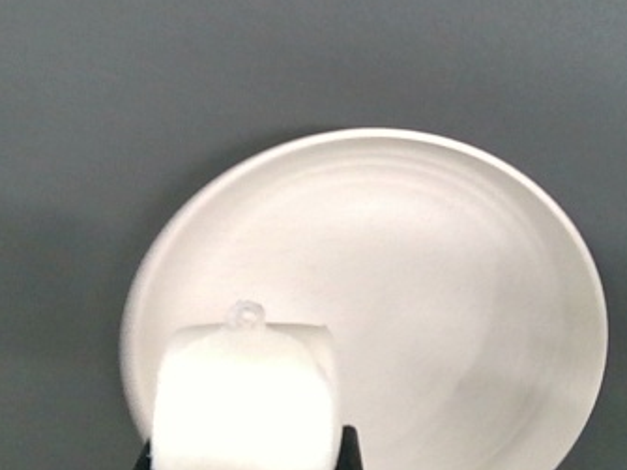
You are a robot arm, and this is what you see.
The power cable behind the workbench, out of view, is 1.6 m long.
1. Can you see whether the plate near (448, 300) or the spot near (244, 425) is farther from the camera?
The plate
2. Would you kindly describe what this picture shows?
A pale, rounded object with a small clear loop on top is between dark gripper tips over a white plate on a grey surface.
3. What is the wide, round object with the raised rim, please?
A plate
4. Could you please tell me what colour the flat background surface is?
The background surface is dark grey.
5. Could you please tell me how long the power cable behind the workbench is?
1.6 m
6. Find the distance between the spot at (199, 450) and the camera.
5.2 inches
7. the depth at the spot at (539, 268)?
12.1 inches
